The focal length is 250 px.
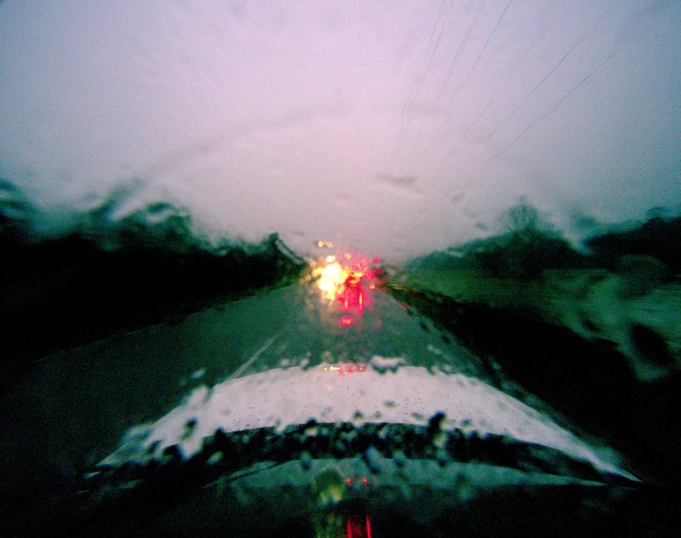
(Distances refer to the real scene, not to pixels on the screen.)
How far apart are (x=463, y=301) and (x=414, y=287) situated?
5.90m

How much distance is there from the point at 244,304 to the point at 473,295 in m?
9.75

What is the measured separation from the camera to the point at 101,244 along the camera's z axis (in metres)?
10.9

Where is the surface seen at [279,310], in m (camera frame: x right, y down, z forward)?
(-2.39, 1.57, 9.32)

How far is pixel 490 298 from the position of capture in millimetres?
5976

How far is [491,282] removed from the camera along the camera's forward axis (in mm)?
5811

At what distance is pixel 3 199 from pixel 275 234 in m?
28.6

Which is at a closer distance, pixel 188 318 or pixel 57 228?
pixel 188 318

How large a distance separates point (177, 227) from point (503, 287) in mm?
12052

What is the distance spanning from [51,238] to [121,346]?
7260 mm

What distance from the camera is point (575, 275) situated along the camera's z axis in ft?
13.4

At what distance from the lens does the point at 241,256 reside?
24799mm

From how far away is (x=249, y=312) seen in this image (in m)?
9.26

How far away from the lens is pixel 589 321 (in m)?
3.76

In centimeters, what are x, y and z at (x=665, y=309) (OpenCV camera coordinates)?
(2574, 333, 2050)

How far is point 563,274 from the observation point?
4.27 meters

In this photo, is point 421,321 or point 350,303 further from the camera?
point 350,303

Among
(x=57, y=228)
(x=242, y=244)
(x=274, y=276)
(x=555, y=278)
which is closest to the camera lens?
(x=555, y=278)

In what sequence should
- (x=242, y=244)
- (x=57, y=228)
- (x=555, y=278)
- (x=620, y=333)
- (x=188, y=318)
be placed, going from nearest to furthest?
(x=620, y=333), (x=555, y=278), (x=188, y=318), (x=57, y=228), (x=242, y=244)

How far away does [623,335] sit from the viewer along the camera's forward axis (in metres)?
3.46

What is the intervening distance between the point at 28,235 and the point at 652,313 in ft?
116

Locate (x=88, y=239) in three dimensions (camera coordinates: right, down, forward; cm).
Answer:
(-1035, -111, 1027)

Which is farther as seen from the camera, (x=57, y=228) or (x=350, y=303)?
(x=350, y=303)
